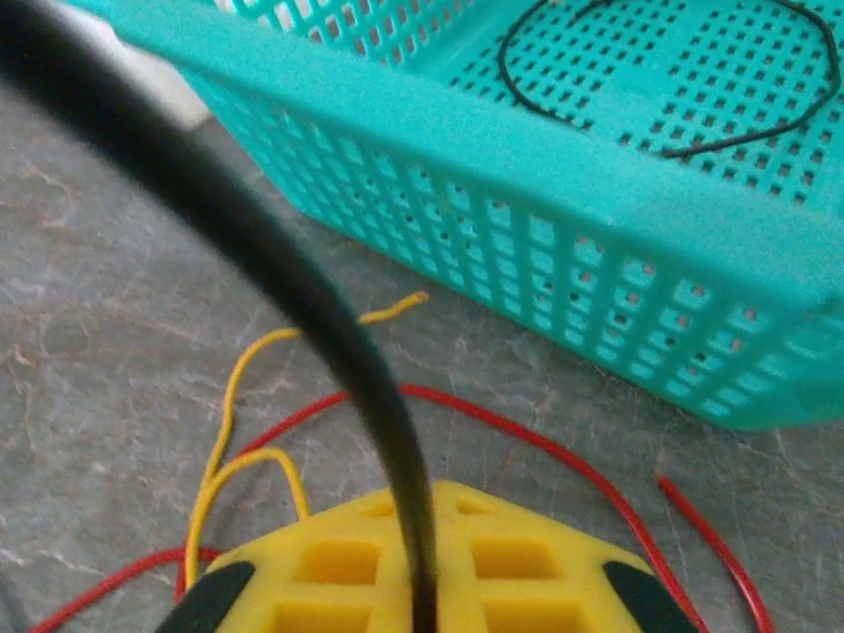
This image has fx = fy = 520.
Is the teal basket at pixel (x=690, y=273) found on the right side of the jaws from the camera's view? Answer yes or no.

yes

